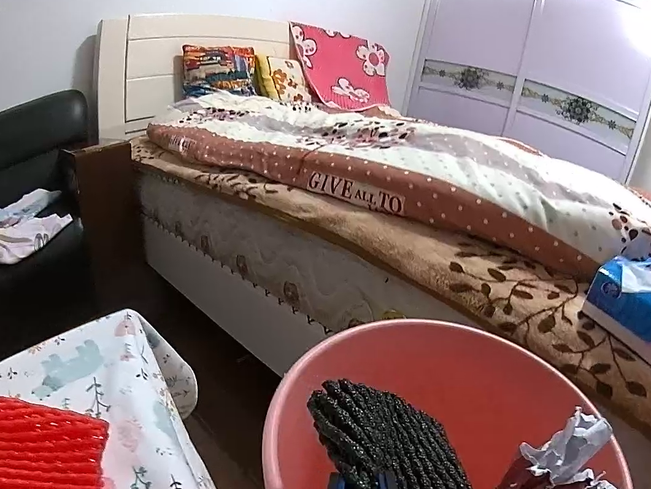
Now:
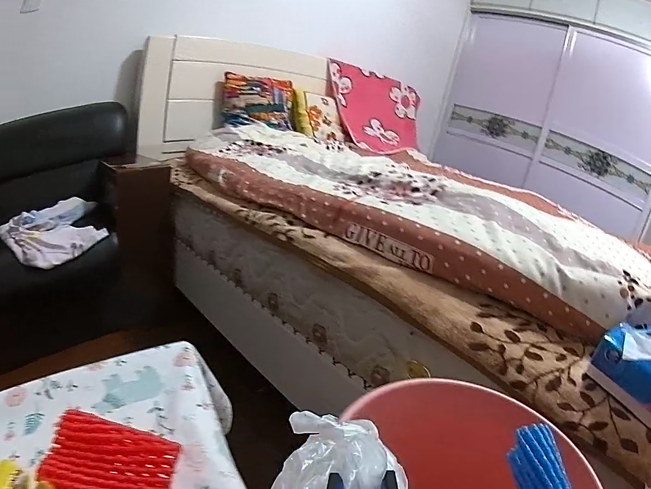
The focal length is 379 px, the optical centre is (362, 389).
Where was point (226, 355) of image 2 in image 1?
[203, 329]
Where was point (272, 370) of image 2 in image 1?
[248, 337]
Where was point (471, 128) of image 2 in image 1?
[444, 81]
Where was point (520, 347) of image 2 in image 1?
[506, 285]
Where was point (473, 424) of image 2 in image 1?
[456, 371]
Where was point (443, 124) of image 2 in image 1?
[415, 81]
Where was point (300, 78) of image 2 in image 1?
[263, 44]
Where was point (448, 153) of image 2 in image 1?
[422, 108]
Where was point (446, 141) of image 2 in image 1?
[420, 97]
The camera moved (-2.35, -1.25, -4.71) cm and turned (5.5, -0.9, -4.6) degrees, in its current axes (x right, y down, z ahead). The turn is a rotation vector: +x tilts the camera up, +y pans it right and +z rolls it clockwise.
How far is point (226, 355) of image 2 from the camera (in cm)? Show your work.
In image 1: (203, 329)
Lens distortion: too large to triangulate
Depth by eye ≈ 114.0 cm
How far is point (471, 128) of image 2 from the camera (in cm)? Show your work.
In image 1: (444, 81)
Lens distortion: too large to triangulate
Depth by eye ≈ 237.5 cm
